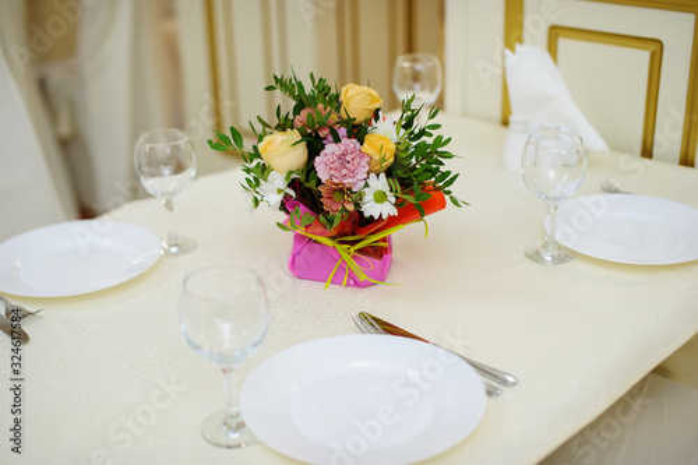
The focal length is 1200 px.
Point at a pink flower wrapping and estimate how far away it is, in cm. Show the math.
Location: (327, 261)
Edge pixels: (289, 257), (388, 268)
Size in the image = √((388 − 289)² + (268 − 257)²) = 100 px
True size ≈ 11.2 cm
Depth = focal length × true size ÷ size in the image = 1200 × 11.2 ÷ 100 = 134.4 cm
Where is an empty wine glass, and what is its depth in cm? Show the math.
Location: (225, 337)
Edge pixels: (222, 267), (229, 447)
Size in the image = √((229 − 222)² + (447 − 267)²) = 180 px
True size ≈ 15.9 cm
Depth = focal length × true size ÷ size in the image = 1200 × 15.9 ÷ 180 = 106.0 cm
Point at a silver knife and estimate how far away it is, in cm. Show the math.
Location: (475, 365)
Edge pixels: (360, 313), (515, 383)
Size in the image = √((515 − 360)² + (383 − 313)²) = 170 px
True size ≈ 16.5 cm
Depth = focal length × true size ÷ size in the image = 1200 × 16.5 ÷ 170 = 116.5 cm
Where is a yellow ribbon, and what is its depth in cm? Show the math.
Location: (351, 250)
Edge pixels: (293, 231), (387, 246)
Size in the image = √((387 − 293)² + (246 − 231)²) = 95 px
True size ≈ 10.4 cm
Depth = focal length × true size ÷ size in the image = 1200 × 10.4 ÷ 95 = 131.4 cm
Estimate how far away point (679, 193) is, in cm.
155.1
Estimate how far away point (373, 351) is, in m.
1.185
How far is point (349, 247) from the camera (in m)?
1.318
